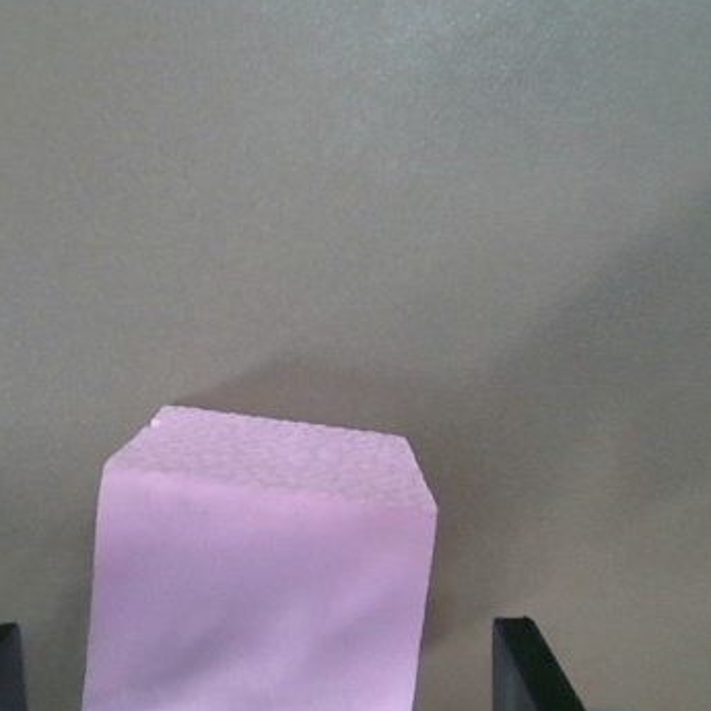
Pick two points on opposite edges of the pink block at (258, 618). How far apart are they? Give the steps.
Physical span ≈ 5.8 cm
Opposite edges: (92, 597), (419, 640)
Span in pixels = √((419 - 92)² + (640 - 597)²) = 330 px
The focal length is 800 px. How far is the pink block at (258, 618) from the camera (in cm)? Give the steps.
Depth = focal length × physical span / span in pixels = 800 × 5.8 / 330 = 14.1 cm
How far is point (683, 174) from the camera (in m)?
0.190
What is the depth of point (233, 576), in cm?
13.8
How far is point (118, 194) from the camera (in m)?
0.192
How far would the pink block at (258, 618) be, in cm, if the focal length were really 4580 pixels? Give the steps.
Depth = focal length × physical span / span in pixels = 4580 × 5.8 / 330 = 80.5 cm
